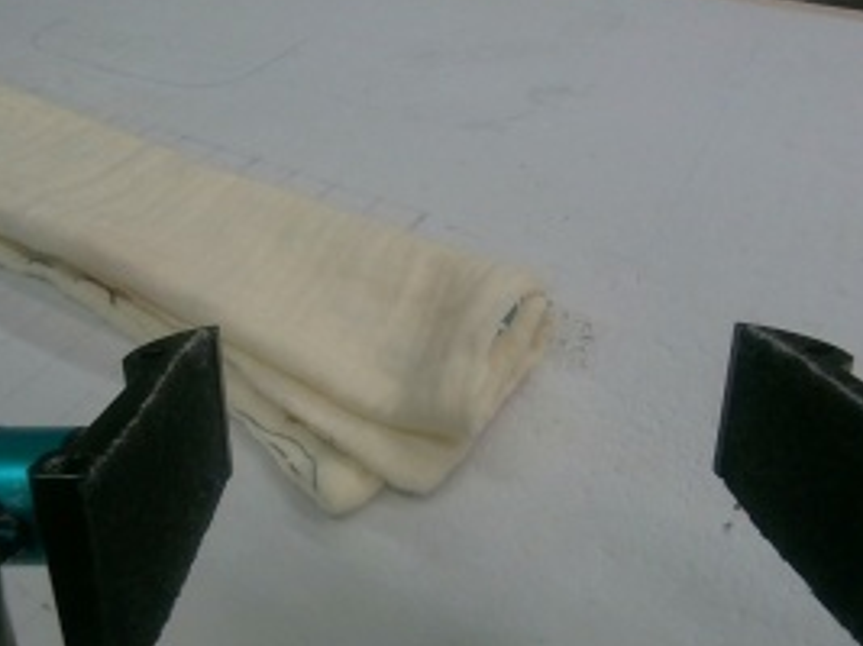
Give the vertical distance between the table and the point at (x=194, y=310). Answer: It's 18 mm up.
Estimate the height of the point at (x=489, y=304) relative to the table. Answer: It's 27 mm up.
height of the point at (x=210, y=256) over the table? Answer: It's 21 mm up.
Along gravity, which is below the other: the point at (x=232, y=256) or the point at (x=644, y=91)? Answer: It's the point at (x=644, y=91).
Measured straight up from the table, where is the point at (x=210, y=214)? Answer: Its height is 20 mm.
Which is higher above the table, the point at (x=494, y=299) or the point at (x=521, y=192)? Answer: The point at (x=494, y=299) is higher.
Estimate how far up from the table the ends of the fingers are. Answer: I'd estimate 61 mm.
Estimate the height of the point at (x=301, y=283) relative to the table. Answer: It's 19 mm up.
